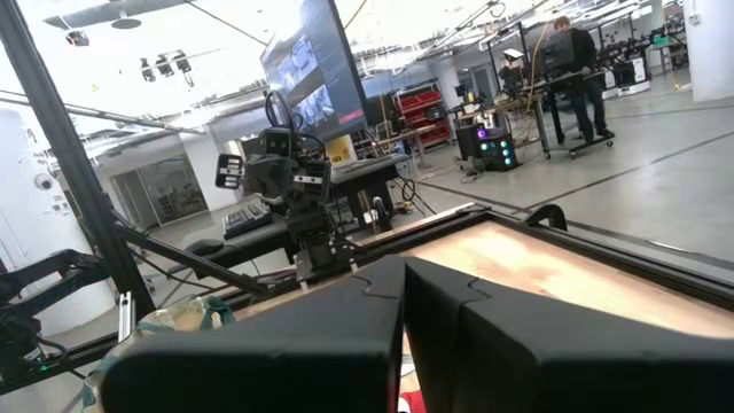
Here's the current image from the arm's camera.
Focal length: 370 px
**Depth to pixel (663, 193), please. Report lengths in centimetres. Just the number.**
285

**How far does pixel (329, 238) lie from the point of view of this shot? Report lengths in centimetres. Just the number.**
76

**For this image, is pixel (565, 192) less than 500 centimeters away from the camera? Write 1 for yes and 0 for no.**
1

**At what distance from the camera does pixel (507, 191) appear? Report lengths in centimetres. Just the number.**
414

